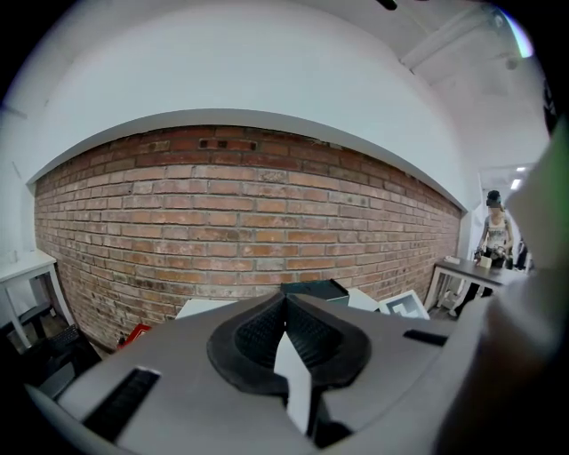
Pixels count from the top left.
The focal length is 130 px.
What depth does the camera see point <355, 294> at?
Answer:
590 mm
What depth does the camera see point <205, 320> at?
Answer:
60 mm
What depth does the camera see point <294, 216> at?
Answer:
544 mm
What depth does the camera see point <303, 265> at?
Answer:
570 mm
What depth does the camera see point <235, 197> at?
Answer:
487 mm
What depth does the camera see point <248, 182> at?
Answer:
494 mm
